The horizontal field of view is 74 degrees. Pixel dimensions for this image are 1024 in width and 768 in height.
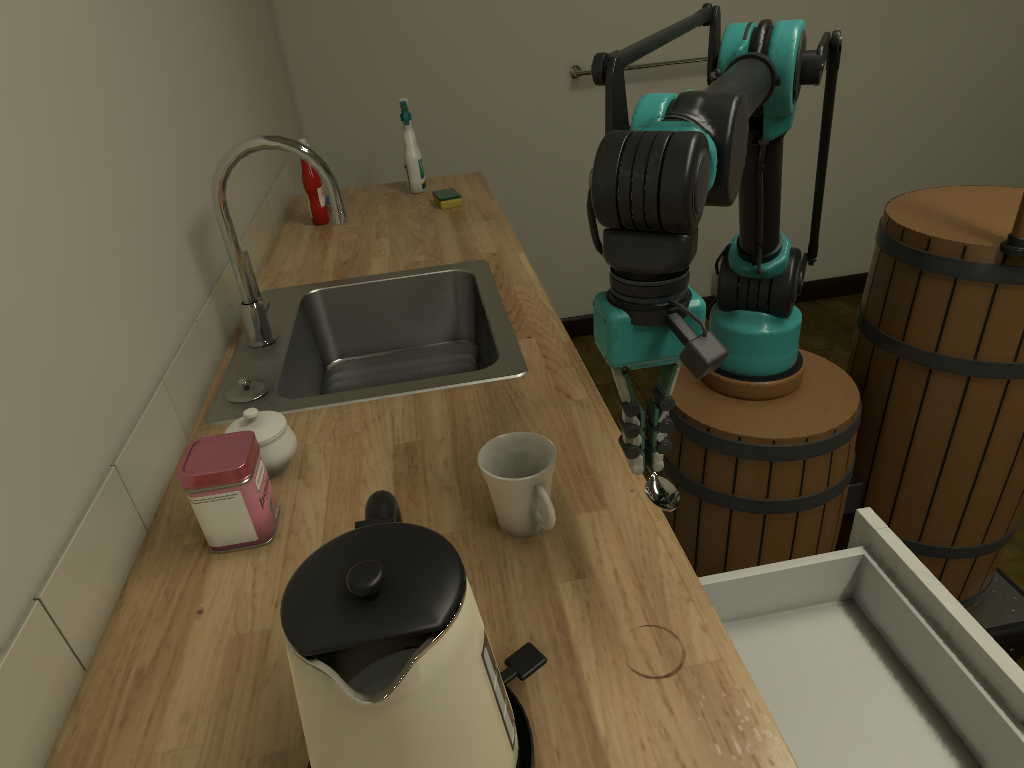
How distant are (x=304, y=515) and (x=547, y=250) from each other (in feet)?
7.382

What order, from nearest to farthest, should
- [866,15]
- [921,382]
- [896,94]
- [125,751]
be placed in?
[125,751], [921,382], [866,15], [896,94]

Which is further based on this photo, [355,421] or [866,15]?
[866,15]

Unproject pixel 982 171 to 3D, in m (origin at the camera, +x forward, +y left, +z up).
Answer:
(3.064, -2.136, 0.965)

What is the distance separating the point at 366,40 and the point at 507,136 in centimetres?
61.3

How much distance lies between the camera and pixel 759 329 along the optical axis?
3.968 ft

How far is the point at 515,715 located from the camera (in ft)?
1.846

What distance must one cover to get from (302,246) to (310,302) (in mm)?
341

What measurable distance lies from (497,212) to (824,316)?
194.7 cm

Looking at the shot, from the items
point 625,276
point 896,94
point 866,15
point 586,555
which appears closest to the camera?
point 625,276

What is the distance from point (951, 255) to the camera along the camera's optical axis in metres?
1.122

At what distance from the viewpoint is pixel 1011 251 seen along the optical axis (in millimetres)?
1054

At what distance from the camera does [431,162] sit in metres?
2.656

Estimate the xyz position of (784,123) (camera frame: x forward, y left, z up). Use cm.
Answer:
(90.0, -36.3, 34.7)

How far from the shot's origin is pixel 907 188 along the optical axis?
3046 mm

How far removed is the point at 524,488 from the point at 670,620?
0.631ft

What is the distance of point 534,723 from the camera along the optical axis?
575 millimetres

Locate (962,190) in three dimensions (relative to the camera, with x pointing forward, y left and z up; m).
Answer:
(1.325, -0.884, 0.380)

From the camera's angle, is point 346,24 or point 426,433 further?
point 346,24

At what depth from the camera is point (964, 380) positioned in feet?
3.902

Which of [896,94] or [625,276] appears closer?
[625,276]

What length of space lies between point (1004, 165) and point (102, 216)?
3620mm

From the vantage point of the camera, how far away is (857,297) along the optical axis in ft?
10.612
